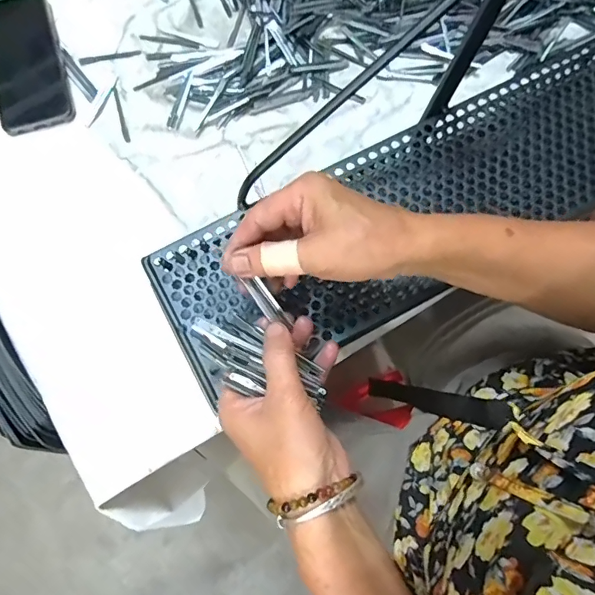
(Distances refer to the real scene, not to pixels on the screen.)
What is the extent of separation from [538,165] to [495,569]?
340 mm

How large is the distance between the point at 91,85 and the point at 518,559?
0.567m

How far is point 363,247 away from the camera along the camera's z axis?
0.272m

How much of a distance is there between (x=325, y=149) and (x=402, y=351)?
24.3cm

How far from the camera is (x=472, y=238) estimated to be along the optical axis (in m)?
0.284

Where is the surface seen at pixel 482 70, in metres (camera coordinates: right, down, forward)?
(0.206, -0.252, 0.519)

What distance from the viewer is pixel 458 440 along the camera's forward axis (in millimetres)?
398

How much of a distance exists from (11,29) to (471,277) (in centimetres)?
56.1

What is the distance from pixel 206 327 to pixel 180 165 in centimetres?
20.3

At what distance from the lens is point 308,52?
0.511 meters

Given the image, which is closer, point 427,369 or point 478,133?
point 478,133

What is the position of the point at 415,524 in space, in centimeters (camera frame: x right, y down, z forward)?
(10.6, 20.4, 39.9)

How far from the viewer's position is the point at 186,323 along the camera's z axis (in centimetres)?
36.3

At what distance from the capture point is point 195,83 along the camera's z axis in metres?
0.494

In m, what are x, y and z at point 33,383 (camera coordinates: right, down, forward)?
(-0.251, 0.082, 0.409)

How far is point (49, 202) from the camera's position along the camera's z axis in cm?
45.5

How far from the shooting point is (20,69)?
1.610 ft

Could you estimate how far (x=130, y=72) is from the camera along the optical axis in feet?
1.638

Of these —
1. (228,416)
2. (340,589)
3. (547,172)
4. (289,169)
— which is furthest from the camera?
(289,169)

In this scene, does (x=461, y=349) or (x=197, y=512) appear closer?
(x=461, y=349)

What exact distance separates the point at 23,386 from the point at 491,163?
480mm

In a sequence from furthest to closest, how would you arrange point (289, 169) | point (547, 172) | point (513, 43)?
point (513, 43), point (289, 169), point (547, 172)

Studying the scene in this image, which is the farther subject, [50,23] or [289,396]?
[50,23]
